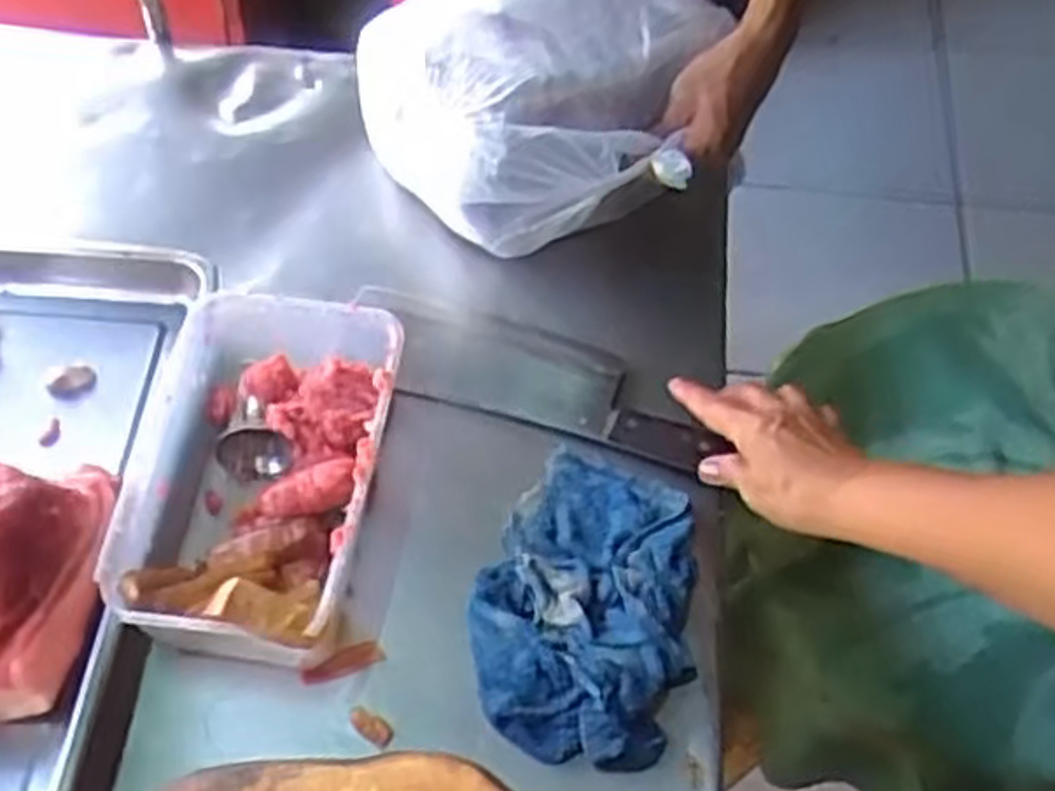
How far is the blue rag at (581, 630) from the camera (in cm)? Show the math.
Opposite edges: (565, 451), (565, 764)
Physical size ≈ 20.9 cm
Size in the image = 764 - 451 = 313 px
Focal length ≈ 1120 px
Distance from the camera = focal length · physical size / size in the image = 1120 · 20.9 / 313 = 74.8 cm
